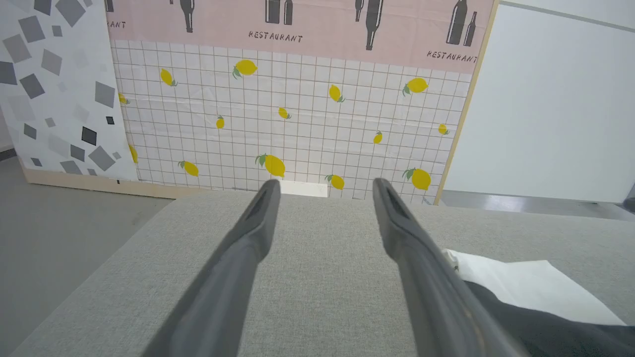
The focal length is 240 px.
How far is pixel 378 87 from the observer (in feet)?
2.81

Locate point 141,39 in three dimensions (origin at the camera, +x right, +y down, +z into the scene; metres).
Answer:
(-0.589, -0.438, 0.804)

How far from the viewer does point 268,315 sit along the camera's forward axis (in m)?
0.24

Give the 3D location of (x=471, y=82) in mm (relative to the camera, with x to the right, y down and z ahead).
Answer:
(544, -304, 836)

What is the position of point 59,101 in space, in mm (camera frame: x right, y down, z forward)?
(-982, -257, 888)

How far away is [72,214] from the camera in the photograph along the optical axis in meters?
0.93

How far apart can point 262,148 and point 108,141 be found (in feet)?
2.04

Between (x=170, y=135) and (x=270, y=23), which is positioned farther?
(x=170, y=135)

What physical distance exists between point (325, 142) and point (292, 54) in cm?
32.9

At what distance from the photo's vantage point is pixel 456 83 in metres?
0.84

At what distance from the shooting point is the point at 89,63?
2.729 ft

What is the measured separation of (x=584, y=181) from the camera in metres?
1.18

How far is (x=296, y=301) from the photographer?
9.95 inches

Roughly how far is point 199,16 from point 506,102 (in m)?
1.26

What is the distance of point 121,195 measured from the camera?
41.68 inches

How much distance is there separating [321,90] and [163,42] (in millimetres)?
556

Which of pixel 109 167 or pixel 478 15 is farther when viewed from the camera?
pixel 109 167

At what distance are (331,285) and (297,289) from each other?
1.51 inches

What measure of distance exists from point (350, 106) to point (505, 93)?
2.350 ft

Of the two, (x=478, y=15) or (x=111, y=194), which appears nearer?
(x=478, y=15)

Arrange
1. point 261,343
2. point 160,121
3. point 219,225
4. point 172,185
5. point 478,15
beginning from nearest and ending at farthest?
point 261,343, point 219,225, point 478,15, point 160,121, point 172,185

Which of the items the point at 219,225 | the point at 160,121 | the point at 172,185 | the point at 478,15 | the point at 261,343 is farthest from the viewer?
the point at 172,185

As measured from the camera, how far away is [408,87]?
85.1 centimetres
